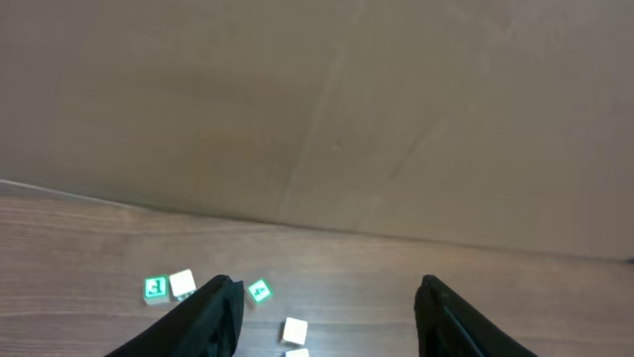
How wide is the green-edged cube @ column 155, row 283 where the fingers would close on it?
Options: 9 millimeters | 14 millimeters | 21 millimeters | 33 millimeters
33 millimeters
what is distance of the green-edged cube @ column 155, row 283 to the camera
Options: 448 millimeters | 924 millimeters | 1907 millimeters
448 millimeters
